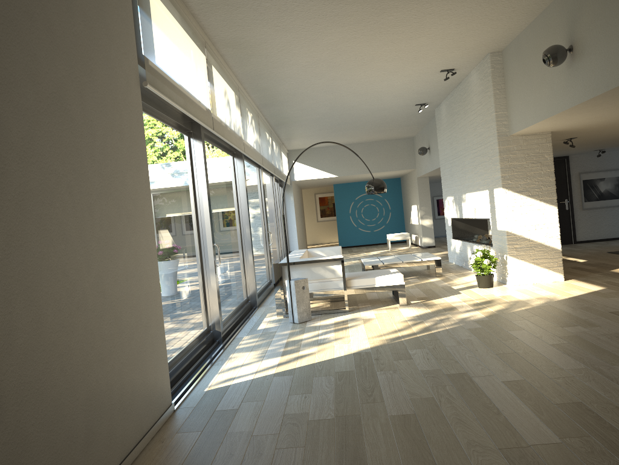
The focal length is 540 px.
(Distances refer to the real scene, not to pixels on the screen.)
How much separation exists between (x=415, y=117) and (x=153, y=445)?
976cm

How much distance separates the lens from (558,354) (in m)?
3.83

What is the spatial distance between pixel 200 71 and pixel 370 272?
3265mm

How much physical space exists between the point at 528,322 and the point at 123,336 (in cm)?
365

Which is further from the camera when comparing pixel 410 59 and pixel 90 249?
pixel 410 59

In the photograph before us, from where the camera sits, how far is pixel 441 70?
25.0 ft

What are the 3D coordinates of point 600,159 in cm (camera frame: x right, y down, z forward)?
(642, -145, 1182)

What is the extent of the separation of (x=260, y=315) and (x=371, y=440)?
4071mm

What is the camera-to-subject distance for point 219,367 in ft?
14.3

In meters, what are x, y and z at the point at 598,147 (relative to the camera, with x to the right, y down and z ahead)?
(5.55, -1.50, 10.31)

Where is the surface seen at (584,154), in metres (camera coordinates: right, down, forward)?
(6.06, -1.57, 11.79)

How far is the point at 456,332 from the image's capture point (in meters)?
4.77

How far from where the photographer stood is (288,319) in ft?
20.2

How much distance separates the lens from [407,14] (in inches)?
210

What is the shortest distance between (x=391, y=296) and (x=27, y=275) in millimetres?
5630

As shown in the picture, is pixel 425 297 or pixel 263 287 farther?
pixel 263 287

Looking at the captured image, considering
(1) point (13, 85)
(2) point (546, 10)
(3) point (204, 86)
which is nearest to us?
(1) point (13, 85)

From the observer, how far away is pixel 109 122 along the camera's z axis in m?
2.83

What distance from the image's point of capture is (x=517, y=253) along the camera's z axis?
7004 millimetres

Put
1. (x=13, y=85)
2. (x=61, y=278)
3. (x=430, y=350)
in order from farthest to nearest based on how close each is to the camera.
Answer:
1. (x=430, y=350)
2. (x=61, y=278)
3. (x=13, y=85)

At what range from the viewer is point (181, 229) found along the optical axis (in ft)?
15.7

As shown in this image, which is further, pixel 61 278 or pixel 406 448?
pixel 406 448

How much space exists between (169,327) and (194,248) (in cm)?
111
